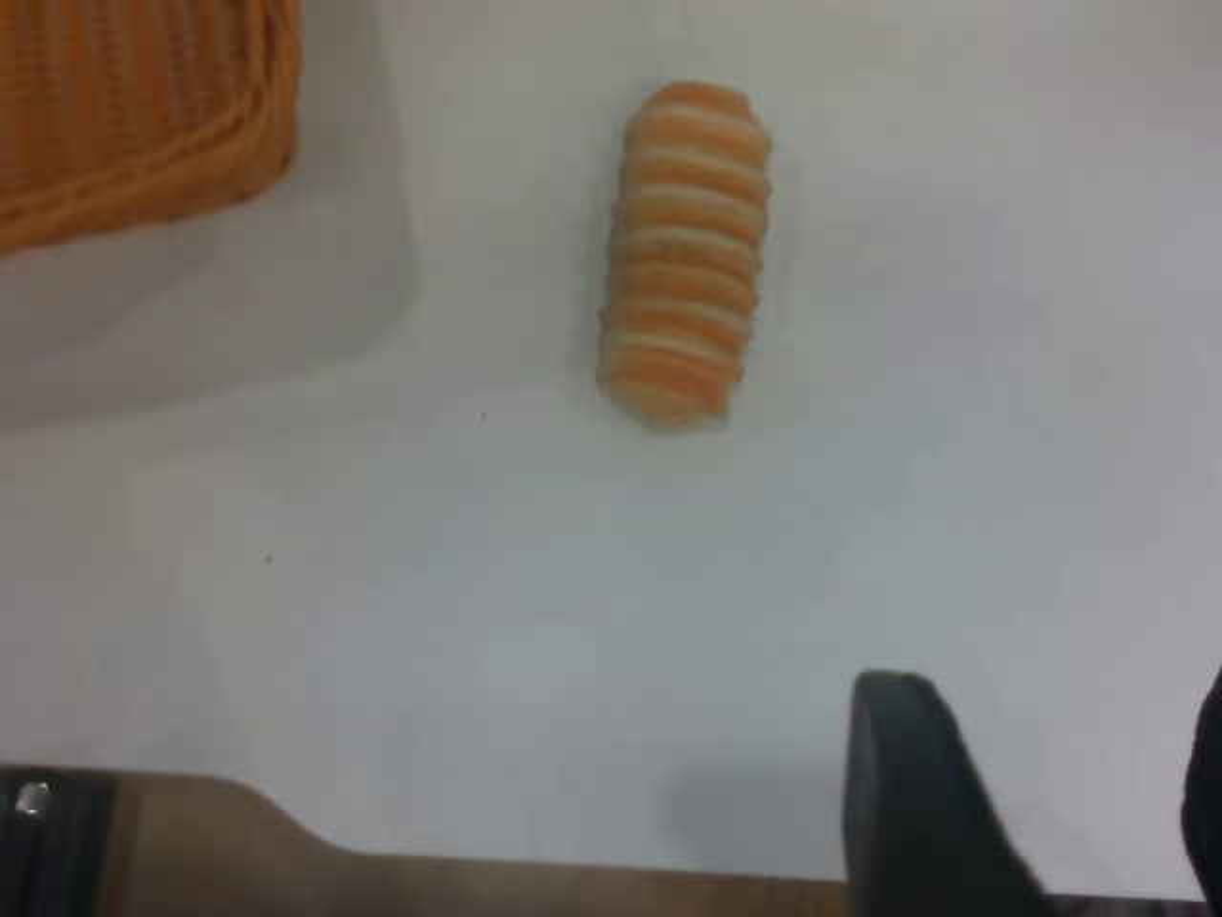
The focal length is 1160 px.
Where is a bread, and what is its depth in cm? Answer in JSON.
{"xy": [694, 195], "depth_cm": 46.2}
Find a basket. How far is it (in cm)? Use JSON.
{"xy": [149, 109], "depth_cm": 47.5}
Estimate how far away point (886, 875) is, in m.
0.089
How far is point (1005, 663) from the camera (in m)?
0.462
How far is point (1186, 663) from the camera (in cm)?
46.3
